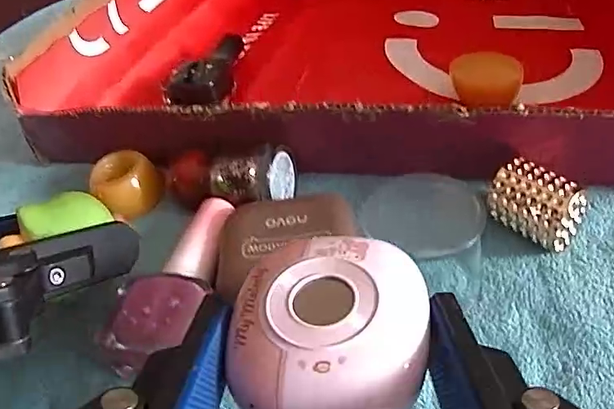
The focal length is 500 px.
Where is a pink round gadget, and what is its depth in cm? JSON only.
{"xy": [327, 347], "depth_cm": 9.7}
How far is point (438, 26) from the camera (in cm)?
32.8
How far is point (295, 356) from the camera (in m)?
0.097
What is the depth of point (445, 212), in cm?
19.1
